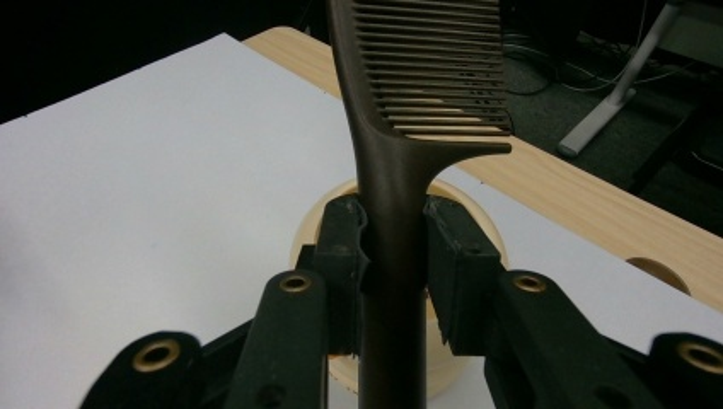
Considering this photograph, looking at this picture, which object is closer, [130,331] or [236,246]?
[130,331]

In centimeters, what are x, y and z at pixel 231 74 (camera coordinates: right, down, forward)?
(-15.3, -15.3, 43.6)

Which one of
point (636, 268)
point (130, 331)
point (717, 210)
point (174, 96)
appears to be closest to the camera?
point (130, 331)

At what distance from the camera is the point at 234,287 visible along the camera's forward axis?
0.863 feet

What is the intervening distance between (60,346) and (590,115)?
5.182 ft

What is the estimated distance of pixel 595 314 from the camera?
0.804 feet

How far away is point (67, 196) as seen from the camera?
31.9 centimetres

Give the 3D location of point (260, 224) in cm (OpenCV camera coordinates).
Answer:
(-8.1, 1.6, 29.8)

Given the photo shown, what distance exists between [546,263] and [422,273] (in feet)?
0.704

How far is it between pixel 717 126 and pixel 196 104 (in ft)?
3.047

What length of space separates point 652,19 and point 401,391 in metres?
1.781

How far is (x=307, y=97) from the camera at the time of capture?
0.405 metres

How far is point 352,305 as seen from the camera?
7.4cm

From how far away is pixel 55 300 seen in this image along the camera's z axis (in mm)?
259

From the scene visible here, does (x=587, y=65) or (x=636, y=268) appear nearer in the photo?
(x=636, y=268)

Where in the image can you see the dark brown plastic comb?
(401, 128)

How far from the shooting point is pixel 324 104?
0.396 metres

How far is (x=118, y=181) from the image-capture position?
12.99 inches
